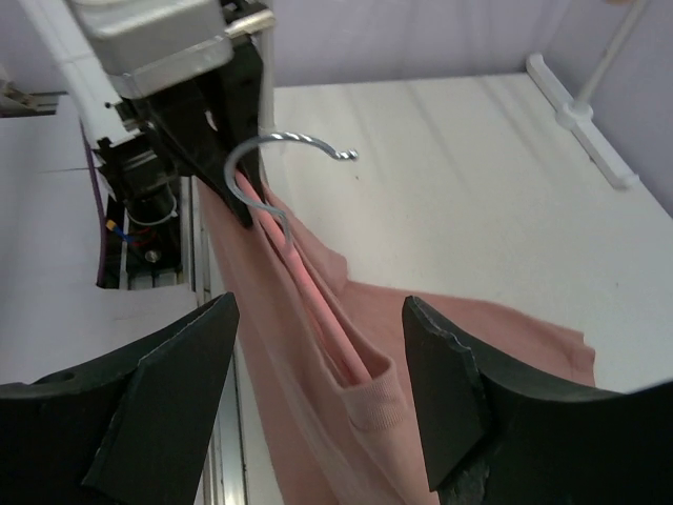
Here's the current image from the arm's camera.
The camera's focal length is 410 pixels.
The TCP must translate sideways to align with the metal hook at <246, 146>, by 4.6 centimeters to the left.
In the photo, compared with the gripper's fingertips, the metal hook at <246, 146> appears higher.
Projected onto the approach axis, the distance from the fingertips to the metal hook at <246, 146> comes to 11.6 centimeters.
